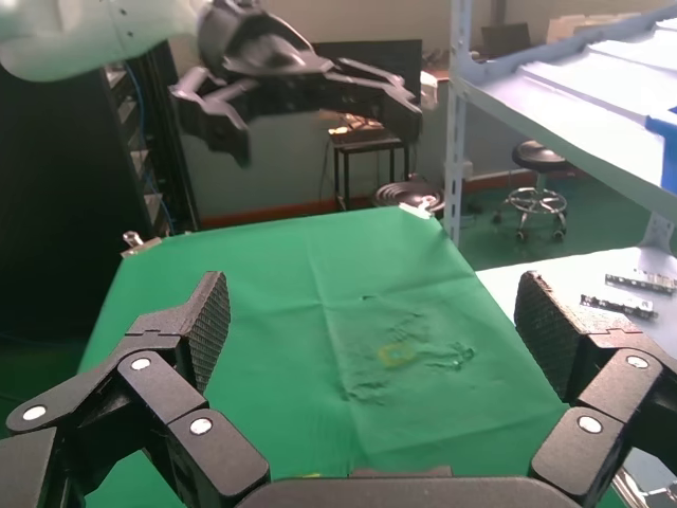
| pixel column 589, row 71 range from camera | 680 mm |
| range to pixel column 264, row 255 | 851 mm |
| pixel column 595, row 202 distance from viewpoint | 2859 mm |
| depth reading for pixel column 69, row 195 | 1757 mm |
